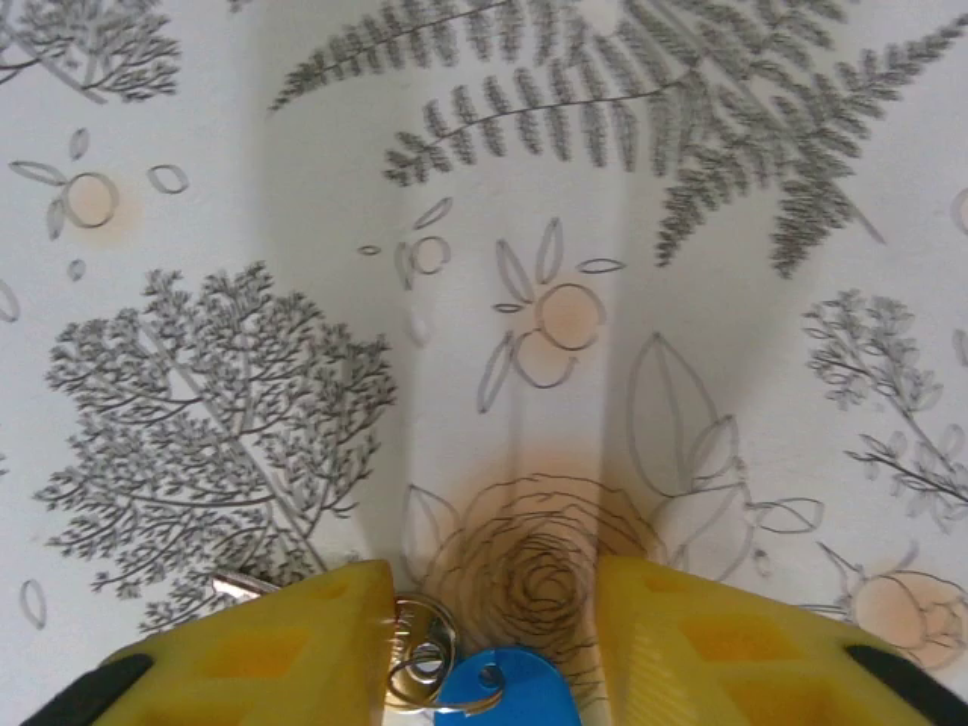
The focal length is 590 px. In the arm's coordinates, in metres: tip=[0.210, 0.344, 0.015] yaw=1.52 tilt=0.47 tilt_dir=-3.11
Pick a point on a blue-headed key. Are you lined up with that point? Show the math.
Blue-headed key: at (502, 690)
Spot straight below the gripper: (496, 583)
Error right in the image ≈ 0.001 m
Error up in the image ≈ -0.016 m
Image right, in the arm's axes = (cos(yaw), sin(yaw)) = (cos(1.52), sin(1.52)) = (0.051, 0.999)
Image up, in the arm's axes = (-sin(yaw), cos(yaw)) = (-0.999, 0.051)
Move = error right * image right + error up * image up = 0.001 * (0.051, 0.999) + (-0.016) * (-0.999, 0.051) = (0.016, 0.000) m
New position = tip + move = (0.210, 0.344) + (0.016, 0.000) = (0.226, 0.344) m
Length of the move = sqrt(0.016^2 + 0.000^2) = 0.016 m
Lined up (within 0.02 m)? 0.016 < 0.02, so yes
